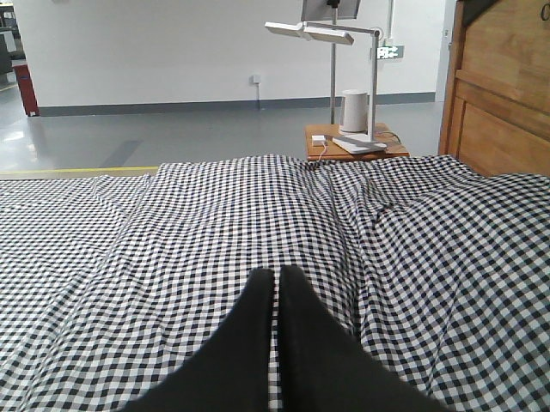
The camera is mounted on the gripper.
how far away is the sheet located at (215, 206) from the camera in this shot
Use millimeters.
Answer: 1094 mm
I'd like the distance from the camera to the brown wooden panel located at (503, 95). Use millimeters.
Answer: 1135 mm
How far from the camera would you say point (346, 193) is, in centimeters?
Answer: 119.4 cm
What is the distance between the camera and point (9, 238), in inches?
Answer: 44.3 in
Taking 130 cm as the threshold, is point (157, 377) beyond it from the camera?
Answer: no
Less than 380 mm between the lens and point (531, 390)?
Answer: no
